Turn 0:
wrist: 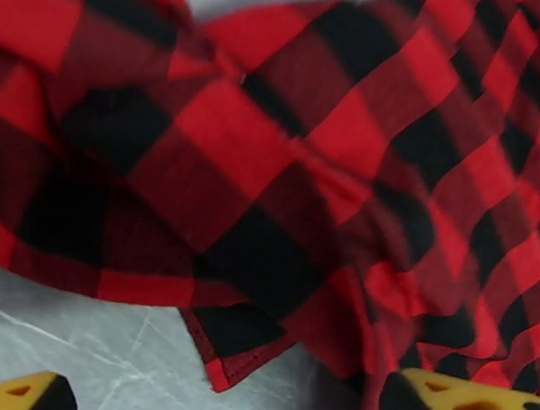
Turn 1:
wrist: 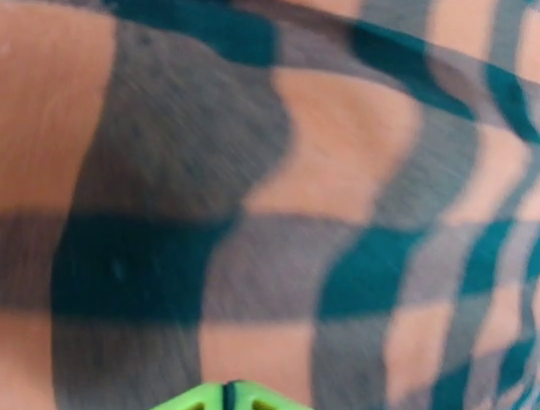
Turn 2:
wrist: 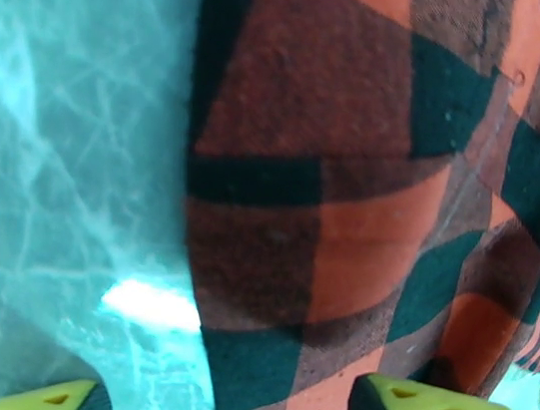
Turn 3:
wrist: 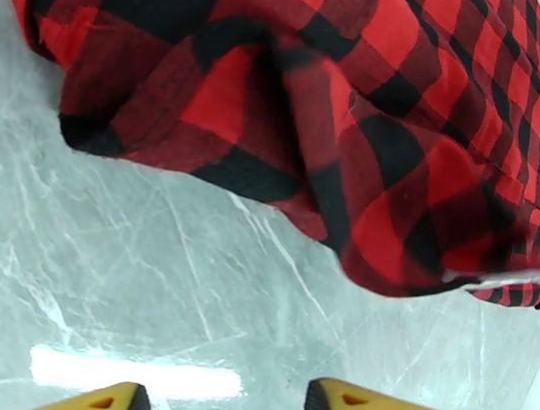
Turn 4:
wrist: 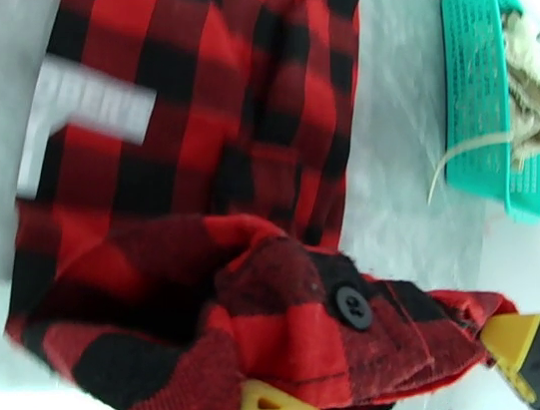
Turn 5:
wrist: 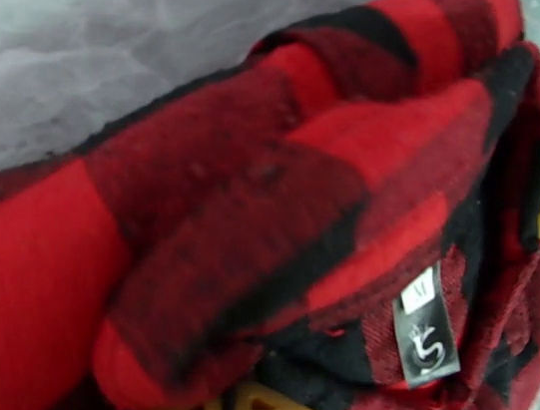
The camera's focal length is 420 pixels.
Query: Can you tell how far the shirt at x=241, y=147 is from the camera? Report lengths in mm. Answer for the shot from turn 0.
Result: 143 millimetres
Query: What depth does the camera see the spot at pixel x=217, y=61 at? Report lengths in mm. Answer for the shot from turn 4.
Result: 263 millimetres
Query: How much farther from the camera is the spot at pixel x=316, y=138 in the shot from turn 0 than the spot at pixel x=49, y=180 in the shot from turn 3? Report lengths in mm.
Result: 50 millimetres
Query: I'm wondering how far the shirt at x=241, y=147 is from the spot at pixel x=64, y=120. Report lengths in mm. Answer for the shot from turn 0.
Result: 67 millimetres
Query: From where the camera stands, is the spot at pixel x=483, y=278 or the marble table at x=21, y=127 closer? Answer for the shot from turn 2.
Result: the marble table at x=21, y=127
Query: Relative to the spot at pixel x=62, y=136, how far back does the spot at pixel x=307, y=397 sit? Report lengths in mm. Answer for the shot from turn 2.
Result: 61 millimetres
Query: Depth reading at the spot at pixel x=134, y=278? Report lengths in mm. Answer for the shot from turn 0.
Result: 163 millimetres
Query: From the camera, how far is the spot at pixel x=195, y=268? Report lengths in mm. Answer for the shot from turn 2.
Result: 84 millimetres
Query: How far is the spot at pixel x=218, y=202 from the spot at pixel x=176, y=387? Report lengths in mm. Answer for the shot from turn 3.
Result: 96 millimetres
